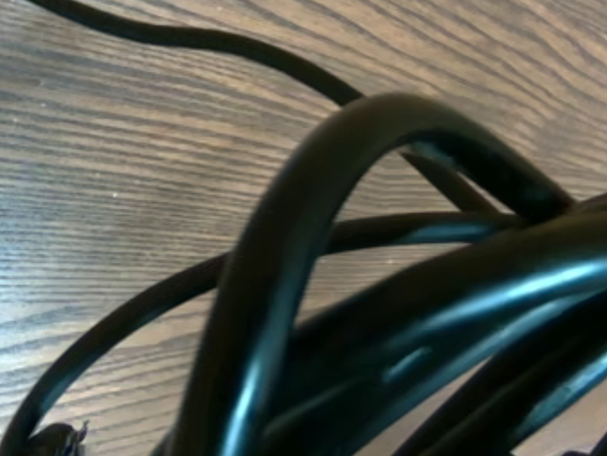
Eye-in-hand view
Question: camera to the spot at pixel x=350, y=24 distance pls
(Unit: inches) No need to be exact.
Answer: roughly 9 in

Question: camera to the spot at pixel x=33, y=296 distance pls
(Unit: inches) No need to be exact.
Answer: roughly 8 in

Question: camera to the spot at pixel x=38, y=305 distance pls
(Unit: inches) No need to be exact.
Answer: roughly 8 in

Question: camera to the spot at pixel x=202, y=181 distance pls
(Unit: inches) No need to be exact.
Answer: roughly 9 in

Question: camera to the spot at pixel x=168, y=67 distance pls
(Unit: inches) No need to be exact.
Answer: roughly 8 in

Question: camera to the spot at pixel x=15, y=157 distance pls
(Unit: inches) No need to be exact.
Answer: roughly 7 in

